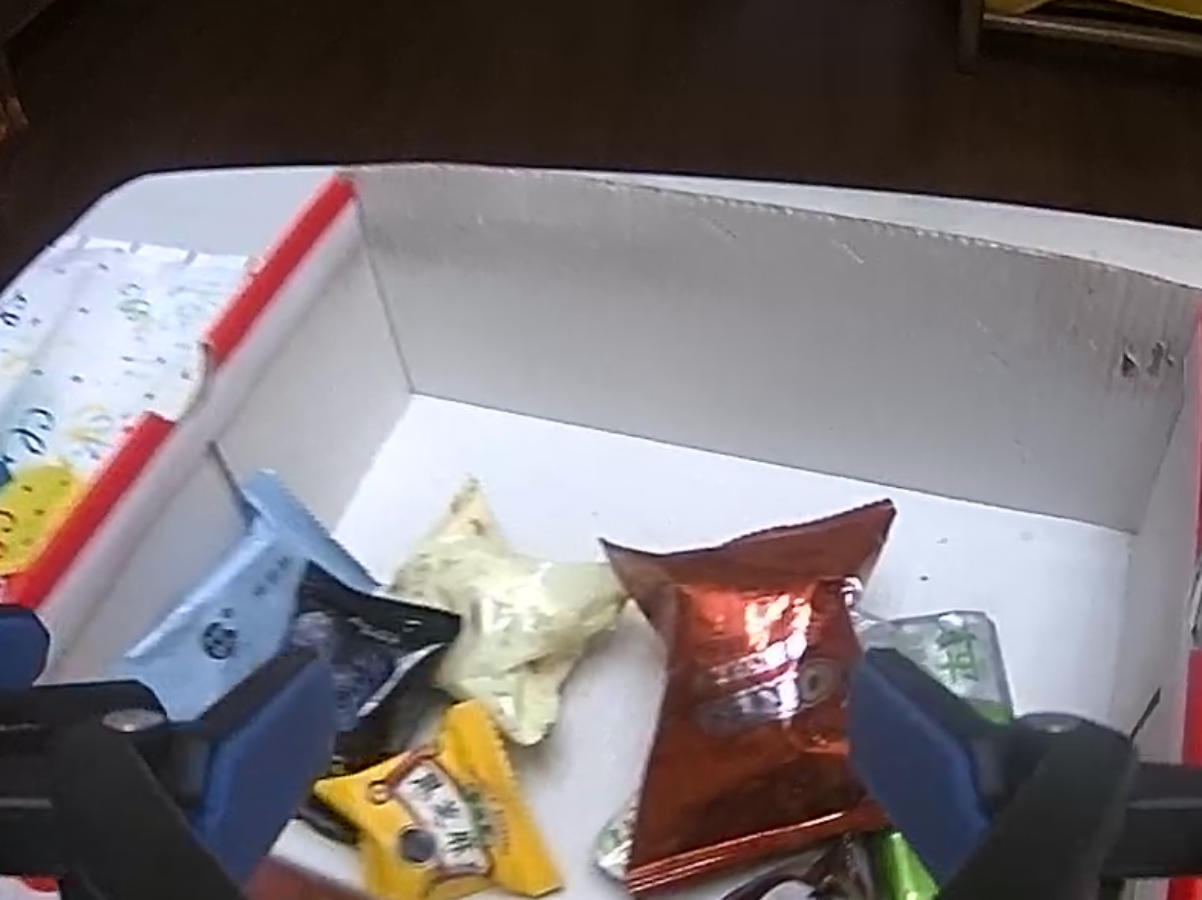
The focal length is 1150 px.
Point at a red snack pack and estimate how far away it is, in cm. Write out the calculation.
Position in the image: (752, 773)
Opposite edges: (749, 534), (769, 857)
Apparent span = sqrt((769 - 749)**2 + (857 - 534)**2) = 324 px
Real span ~ 8.5 cm
Distance = focal length * real span / apparent span = 1150 * 8.5 / 324 = 30.2 cm
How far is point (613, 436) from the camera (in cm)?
41.5
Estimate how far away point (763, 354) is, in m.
0.362
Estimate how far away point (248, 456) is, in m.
0.343
